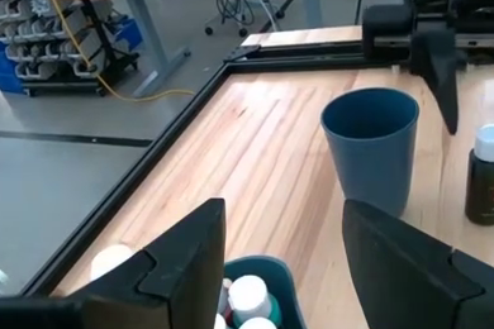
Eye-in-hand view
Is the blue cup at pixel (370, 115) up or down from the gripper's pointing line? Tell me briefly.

Shift down.

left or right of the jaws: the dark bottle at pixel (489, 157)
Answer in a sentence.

To line up with the dark bottle at pixel (489, 157), the gripper must shift right.

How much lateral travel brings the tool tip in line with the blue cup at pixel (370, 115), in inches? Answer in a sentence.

I need to move sideways to line up with the blue cup at pixel (370, 115), and the move is 4.4 in to the right.

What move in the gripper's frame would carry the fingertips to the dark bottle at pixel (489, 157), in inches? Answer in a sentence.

The gripper should go 7.8 in to the right, 2.9 in down and 9.3 in forward.

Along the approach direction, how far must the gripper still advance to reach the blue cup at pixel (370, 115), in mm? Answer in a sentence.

The remaining forward travel before the fingers are even with the blue cup at pixel (370, 115) is 310 mm.

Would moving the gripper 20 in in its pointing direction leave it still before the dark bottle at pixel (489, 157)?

no

